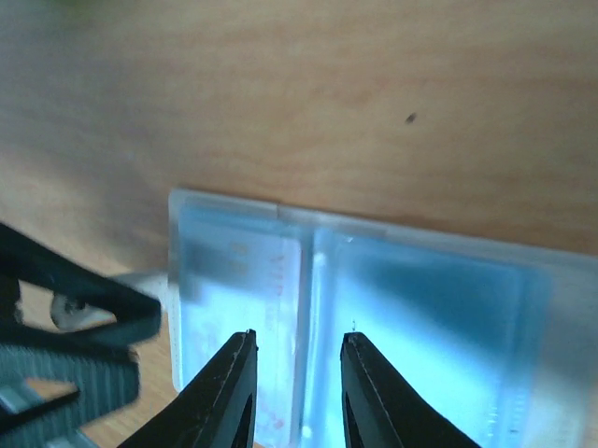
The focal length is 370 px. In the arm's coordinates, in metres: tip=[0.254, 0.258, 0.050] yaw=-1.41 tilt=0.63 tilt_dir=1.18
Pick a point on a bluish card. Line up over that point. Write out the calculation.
Bluish card: pixel (411, 327)
Spot straight below the gripper: (356, 306)
Offset right in the image: about 0.019 m
Offset up in the image: about -0.004 m
Image right, in the arm's axes = (cos(yaw), sin(yaw)) = (cos(-1.41), sin(-1.41)) = (0.160, -0.987)
Image up, in the arm's axes = (-sin(yaw), cos(yaw)) = (0.987, 0.160)
Move = offset right * image right + offset up * image up = 0.019 * (0.160, -0.987) + (-0.004) * (0.987, 0.160) = (-0.001, -0.019) m
New position = tip + move = (0.254, 0.258) + (-0.001, -0.019) = (0.253, 0.239) m
Length of the move = sqrt((-0.001)^2 + (-0.019)^2) = 0.019 m
Already lined up (within 0.02 m)? 0.019 < 0.02, so yes
